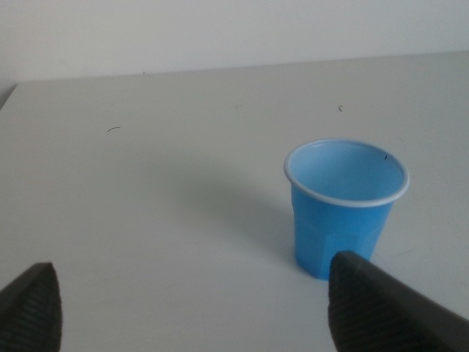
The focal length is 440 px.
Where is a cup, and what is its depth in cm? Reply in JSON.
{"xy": [347, 176], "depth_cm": 31.6}
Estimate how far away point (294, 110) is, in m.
0.523
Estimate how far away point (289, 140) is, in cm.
46.6
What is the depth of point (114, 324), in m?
0.286
